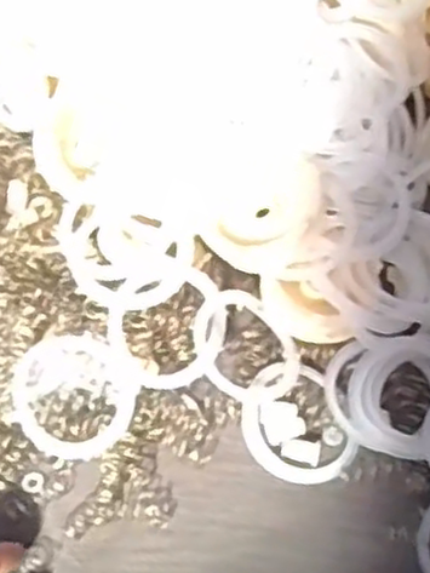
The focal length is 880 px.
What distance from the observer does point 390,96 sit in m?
0.41

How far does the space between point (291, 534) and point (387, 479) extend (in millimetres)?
49

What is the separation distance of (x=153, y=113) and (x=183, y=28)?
0.04 metres

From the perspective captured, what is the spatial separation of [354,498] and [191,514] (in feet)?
0.23

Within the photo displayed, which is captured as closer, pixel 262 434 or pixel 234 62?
pixel 262 434

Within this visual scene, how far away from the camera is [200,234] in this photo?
15.11 inches

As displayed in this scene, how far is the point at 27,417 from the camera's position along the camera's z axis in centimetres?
37.8

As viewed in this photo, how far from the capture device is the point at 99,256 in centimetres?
39.8

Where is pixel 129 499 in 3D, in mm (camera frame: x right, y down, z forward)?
(-37, 92, 374)

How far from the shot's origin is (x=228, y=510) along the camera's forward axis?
0.37 m

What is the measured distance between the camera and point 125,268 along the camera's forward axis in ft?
1.28

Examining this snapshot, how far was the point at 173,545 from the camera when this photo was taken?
0.36 metres

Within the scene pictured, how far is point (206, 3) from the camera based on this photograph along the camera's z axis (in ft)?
1.41

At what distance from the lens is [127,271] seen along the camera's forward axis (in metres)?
0.39

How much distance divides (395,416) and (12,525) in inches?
6.84

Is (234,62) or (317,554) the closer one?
(317,554)

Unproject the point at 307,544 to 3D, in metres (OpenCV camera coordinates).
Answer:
(0.038, 0.107, 0.358)

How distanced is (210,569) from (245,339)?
4.02 inches

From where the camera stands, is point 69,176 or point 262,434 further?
point 69,176

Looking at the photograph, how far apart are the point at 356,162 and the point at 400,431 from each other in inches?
4.86

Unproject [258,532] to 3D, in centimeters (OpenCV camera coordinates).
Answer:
(1.8, 10.3, 36.1)
